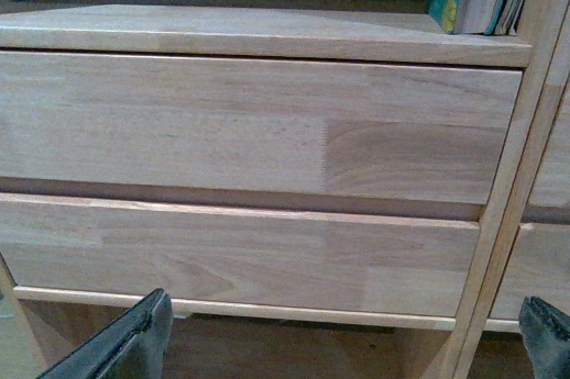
Shifting the gripper to the camera's right: is that moving closer to the drawer fronts @ (228,124)? Format: JSON
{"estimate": "no"}
With pixel x growing to the right, is the gripper's x-coordinate larger or smaller than the drawer fronts @ (228,124)'s in the camera image? Format: JSON
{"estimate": "larger"}
